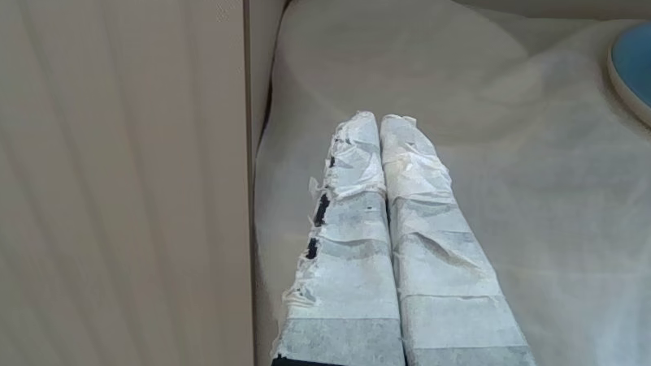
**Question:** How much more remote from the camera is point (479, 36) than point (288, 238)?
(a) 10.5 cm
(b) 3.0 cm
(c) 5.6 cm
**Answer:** (a)

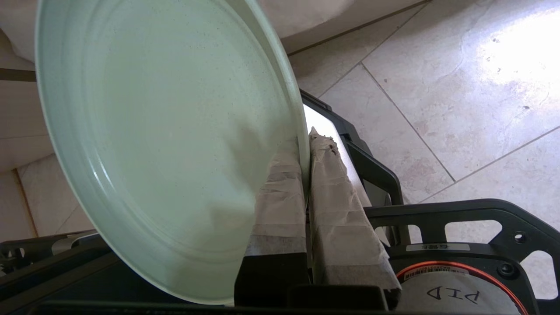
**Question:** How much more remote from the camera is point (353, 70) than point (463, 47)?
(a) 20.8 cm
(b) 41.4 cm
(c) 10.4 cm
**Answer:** (c)

